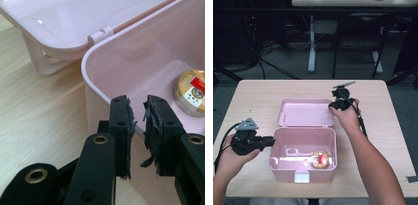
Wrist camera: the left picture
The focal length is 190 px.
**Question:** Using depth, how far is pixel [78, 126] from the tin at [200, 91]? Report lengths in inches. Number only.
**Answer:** 6.8

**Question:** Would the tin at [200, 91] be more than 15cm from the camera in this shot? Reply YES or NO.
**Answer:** YES.

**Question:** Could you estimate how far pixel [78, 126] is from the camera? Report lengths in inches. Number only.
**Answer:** 9.5

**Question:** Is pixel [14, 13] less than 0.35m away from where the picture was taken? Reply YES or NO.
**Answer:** YES.

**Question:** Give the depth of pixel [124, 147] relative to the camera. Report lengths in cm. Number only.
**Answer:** 7.8

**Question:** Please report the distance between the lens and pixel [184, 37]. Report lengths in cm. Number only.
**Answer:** 25.1

